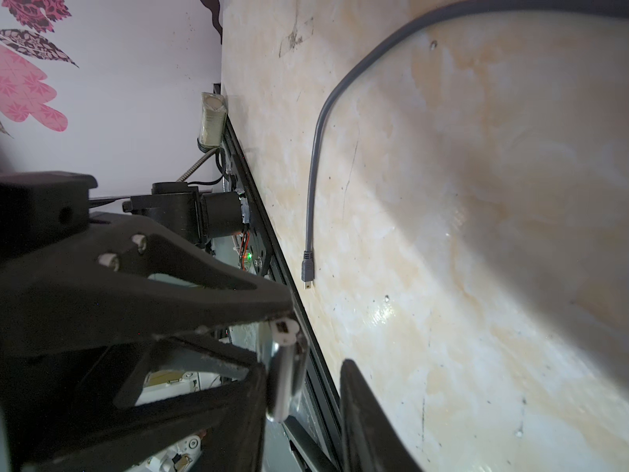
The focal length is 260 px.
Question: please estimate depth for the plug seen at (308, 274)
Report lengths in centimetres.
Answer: Its depth is about 24.5 centimetres.

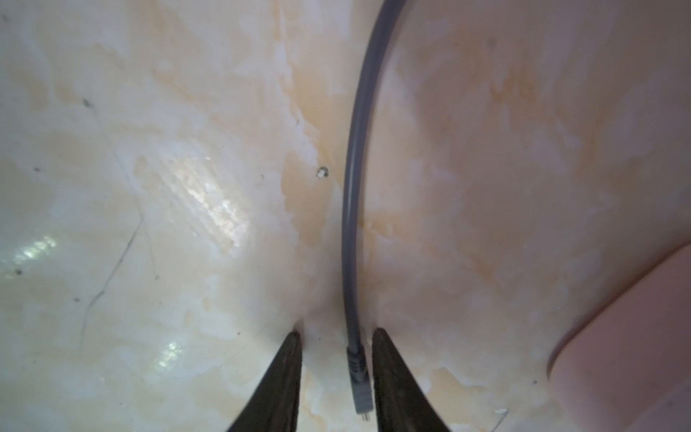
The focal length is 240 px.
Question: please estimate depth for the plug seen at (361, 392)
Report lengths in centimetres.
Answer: Its depth is about 10.2 centimetres.

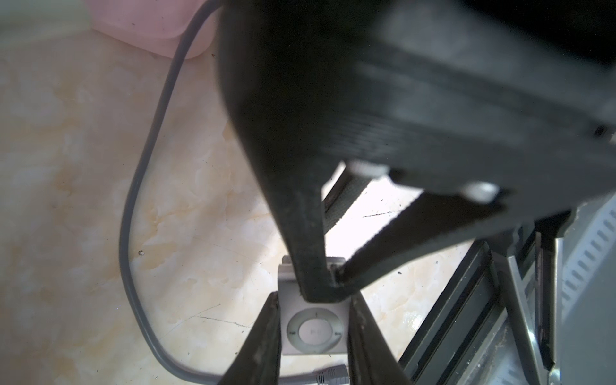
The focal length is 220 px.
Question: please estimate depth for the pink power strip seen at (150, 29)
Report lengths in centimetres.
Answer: Its depth is about 11.4 centimetres.

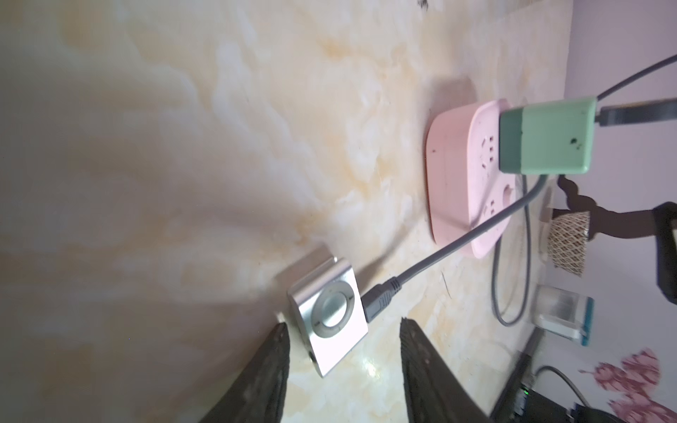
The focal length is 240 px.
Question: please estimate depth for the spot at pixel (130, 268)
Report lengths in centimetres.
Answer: Its depth is about 6.3 centimetres.

